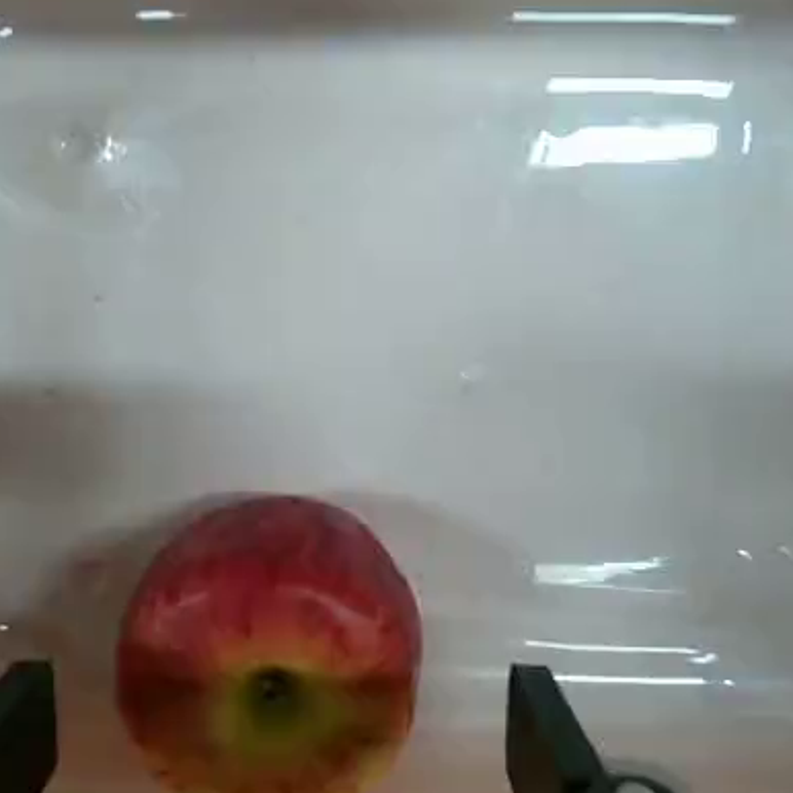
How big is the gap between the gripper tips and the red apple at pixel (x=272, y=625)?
approx 1.1 cm

